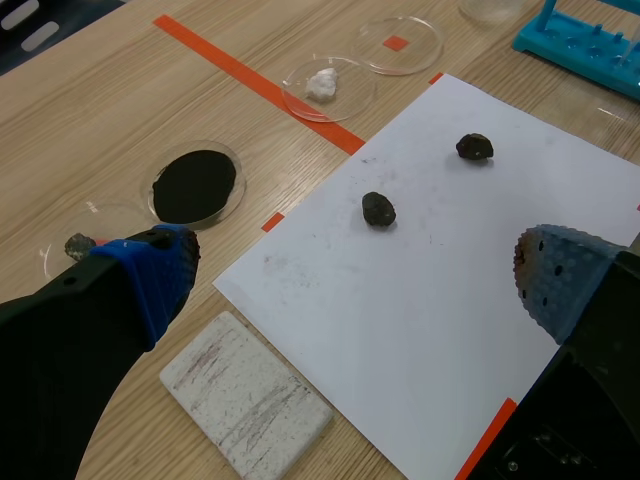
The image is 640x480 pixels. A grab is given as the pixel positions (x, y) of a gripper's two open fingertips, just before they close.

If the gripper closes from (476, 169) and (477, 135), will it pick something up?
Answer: Yes

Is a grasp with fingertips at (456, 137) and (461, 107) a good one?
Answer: No

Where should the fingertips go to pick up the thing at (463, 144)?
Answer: [[470, 127], [487, 178]]

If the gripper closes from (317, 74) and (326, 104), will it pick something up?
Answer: Yes

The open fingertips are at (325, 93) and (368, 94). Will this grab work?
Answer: No

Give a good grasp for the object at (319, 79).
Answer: [[296, 88], [346, 87]]

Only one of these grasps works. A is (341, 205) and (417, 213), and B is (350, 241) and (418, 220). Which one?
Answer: A

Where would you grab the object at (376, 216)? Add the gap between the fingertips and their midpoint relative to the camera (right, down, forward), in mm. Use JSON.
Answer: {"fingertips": [[348, 210], [409, 214]], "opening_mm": 47, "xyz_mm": [43, -27, 306]}

